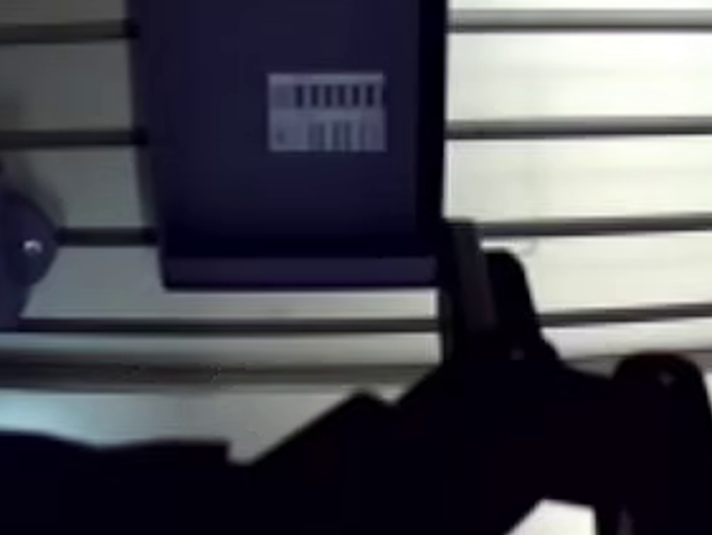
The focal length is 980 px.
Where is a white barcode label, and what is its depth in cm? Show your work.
Position in the image: (325, 105)
Edges: (269, 112), (386, 112)
Apparent span = 386 - 269 = 117 px
Actual span ≈ 5.1 cm
Distance = focal length * actual span / apparent span = 980 * 5.1 / 117 = 42.7 cm
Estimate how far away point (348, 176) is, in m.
0.437
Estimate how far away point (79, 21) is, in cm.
41.8
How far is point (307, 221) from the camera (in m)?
0.444
